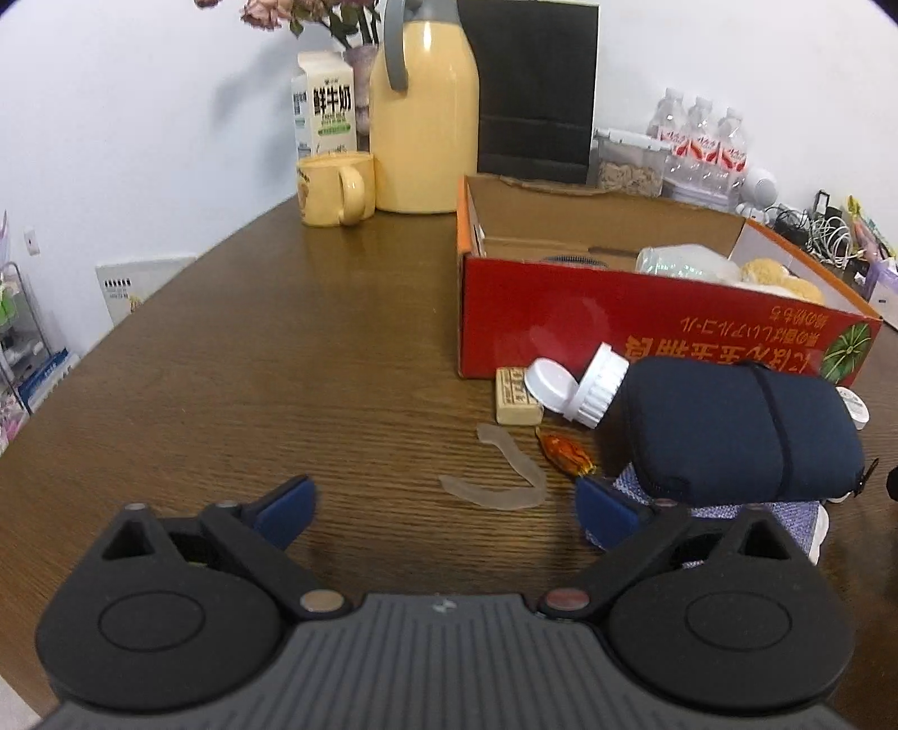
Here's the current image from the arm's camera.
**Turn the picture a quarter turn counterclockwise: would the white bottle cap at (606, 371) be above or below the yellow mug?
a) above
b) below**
a)

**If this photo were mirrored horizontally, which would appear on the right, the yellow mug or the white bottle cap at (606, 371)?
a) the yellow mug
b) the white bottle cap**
a)

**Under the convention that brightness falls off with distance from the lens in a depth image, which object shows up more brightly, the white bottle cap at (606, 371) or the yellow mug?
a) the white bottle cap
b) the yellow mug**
a)

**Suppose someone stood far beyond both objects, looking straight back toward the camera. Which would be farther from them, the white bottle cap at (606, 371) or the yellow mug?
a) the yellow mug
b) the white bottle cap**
b)

